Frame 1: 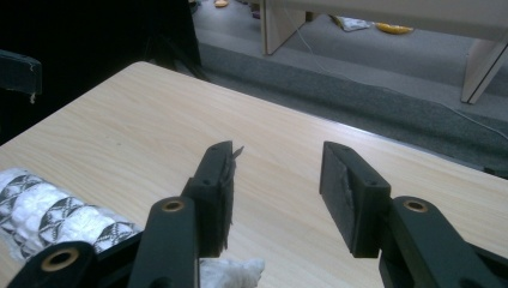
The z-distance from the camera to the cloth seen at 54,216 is 12.1cm.
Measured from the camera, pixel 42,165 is 40.9cm away.
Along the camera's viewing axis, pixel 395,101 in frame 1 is 135.7cm out.
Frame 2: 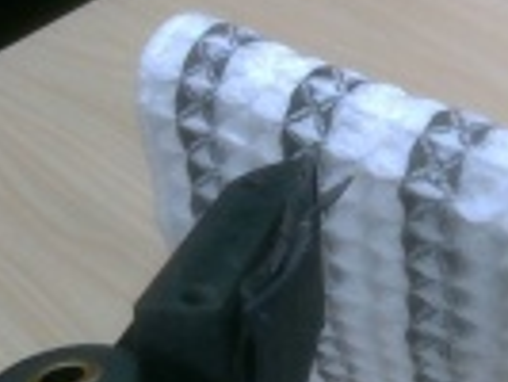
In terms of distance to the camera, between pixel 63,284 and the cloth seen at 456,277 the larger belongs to pixel 63,284.
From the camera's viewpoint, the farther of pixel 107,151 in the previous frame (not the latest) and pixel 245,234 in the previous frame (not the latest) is pixel 107,151 in the previous frame (not the latest).
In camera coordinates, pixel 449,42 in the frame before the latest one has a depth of 168.9cm.
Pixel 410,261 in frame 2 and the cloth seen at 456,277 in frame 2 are 1.2cm apart.
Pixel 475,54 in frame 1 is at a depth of 138.3cm.
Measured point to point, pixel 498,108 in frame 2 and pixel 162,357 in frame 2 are 41.2cm apart.
